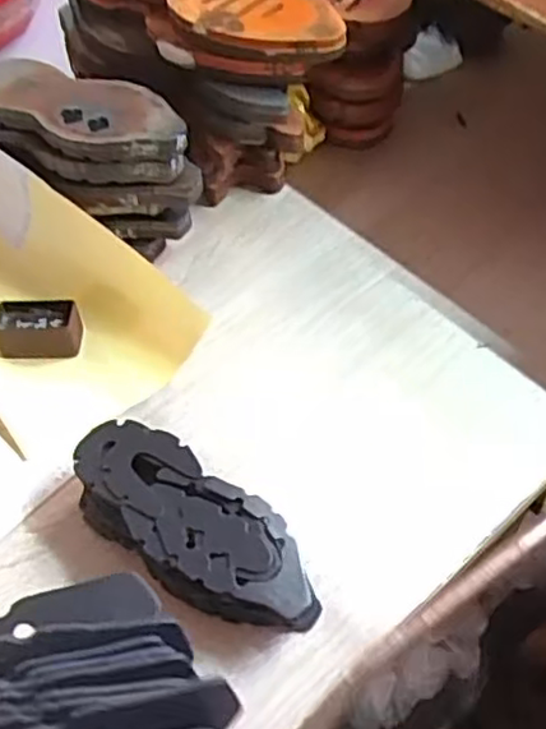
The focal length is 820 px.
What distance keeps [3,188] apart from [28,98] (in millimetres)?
95

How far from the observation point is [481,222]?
787mm

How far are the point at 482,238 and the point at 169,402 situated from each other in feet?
1.101

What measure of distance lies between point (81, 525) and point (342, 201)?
1.323 feet

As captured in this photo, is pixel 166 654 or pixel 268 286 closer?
pixel 166 654

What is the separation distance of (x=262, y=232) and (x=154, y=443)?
0.279m

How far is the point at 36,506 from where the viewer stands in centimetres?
61.4

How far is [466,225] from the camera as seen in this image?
2.579 feet

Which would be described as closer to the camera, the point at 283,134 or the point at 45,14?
the point at 283,134

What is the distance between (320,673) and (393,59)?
1.753 ft

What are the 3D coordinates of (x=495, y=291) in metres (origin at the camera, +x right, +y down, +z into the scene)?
(0.198, -0.064, 0.737)

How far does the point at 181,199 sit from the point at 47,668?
20.25 inches

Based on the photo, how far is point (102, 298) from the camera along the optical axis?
709mm

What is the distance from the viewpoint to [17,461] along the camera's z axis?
636 mm

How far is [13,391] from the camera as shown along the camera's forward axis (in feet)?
2.215

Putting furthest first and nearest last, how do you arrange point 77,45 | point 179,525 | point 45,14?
point 45,14 > point 77,45 > point 179,525

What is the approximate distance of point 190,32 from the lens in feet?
2.368

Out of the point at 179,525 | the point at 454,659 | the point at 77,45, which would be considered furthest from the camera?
the point at 454,659

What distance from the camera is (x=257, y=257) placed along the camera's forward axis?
75.9cm

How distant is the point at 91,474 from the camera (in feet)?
1.876

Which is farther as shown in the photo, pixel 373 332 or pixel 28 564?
pixel 373 332

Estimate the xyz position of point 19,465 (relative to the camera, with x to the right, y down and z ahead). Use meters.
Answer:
(-0.198, 0.079, 0.634)

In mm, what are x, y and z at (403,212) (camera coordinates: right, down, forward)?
(125, -145, 791)
